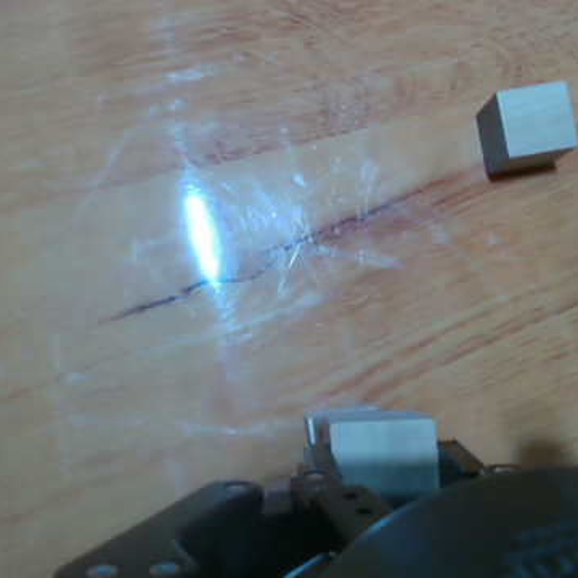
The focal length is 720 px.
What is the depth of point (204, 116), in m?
0.336
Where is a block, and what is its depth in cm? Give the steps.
Pixel: (525, 119)
Opposite edges: (520, 89), (533, 168)
Apparent size = sqrt((533 - 520)^2 + (168 - 89)^2) = 80 px
Real size: about 3.6 cm
Distance = focal length * real size / apparent size = 720 * 3.6 / 80 = 32.4 cm
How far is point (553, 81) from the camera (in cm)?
34.0
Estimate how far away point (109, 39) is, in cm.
33.7
